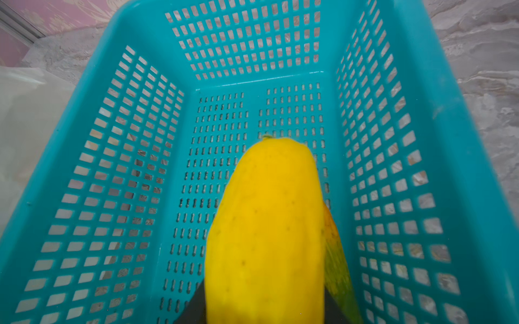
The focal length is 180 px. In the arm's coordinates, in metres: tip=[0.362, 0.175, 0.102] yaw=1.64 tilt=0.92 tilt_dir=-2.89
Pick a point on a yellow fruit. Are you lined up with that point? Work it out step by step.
Yellow fruit: pixel (265, 239)
Where the gripper would land, going straight down: (280, 255)
Error right in the picture ~ 0.012 m, after correcting for the viewing angle (in raw pixels, the point is left of the landing spot)
Error up in the picture ~ 0.008 m
Picture right, in the arm's axes = (cos(yaw), sin(yaw)) = (cos(1.64), sin(1.64)) = (-0.069, 0.998)
Picture up, in the arm's axes = (-sin(yaw), cos(yaw)) = (-0.998, -0.069)
Move = error right * picture right + error up * picture up = 0.012 * (-0.069, 0.998) + 0.008 * (-0.998, -0.069) = (-0.009, 0.011) m
Goal = tip + move = (0.362, 0.175) + (-0.009, 0.011) = (0.353, 0.186) m
Length of the move = sqrt((-0.009)**2 + 0.011**2) = 0.014 m
Lined up (within 0.02 m)? 0.014 < 0.02, so yes
